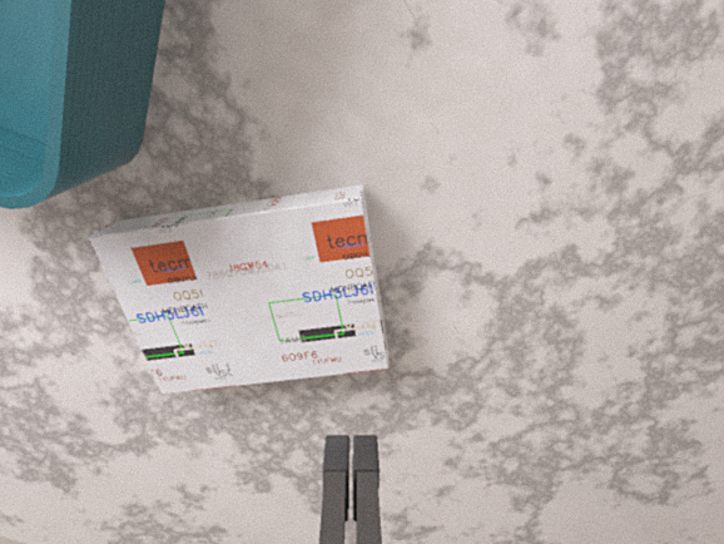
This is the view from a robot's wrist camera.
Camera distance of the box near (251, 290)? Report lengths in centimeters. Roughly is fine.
24 centimeters
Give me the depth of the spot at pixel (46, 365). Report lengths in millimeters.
295 millimeters
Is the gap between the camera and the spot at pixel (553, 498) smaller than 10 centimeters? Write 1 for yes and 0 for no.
0
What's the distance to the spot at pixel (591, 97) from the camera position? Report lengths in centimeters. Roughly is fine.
22 centimeters
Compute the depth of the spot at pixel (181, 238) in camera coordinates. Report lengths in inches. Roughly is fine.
9 inches
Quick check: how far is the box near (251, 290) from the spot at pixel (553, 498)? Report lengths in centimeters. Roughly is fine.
29 centimeters
